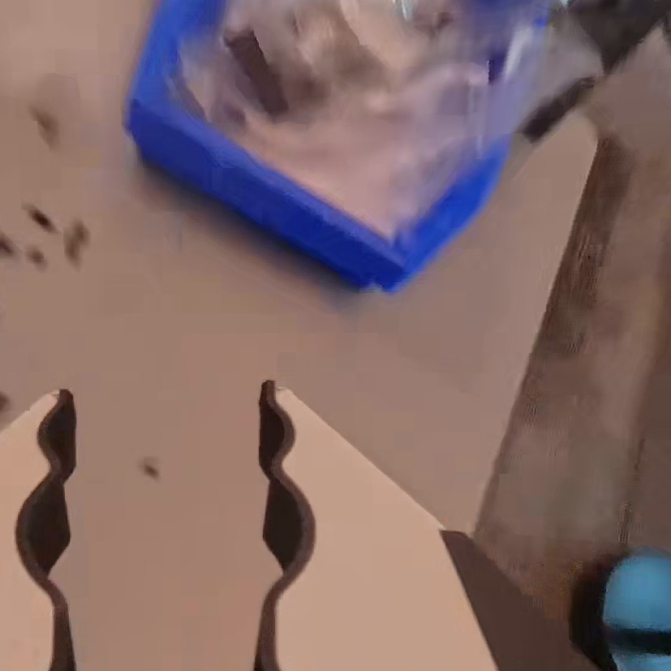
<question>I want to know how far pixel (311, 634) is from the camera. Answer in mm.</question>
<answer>Around 73 millimeters.</answer>
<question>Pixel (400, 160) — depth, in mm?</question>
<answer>Around 451 millimeters.</answer>
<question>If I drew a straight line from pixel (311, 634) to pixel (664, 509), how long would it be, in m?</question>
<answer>Around 1.815 meters.</answer>
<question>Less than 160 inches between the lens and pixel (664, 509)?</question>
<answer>Yes.</answer>
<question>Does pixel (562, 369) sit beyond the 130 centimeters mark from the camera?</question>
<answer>Yes.</answer>
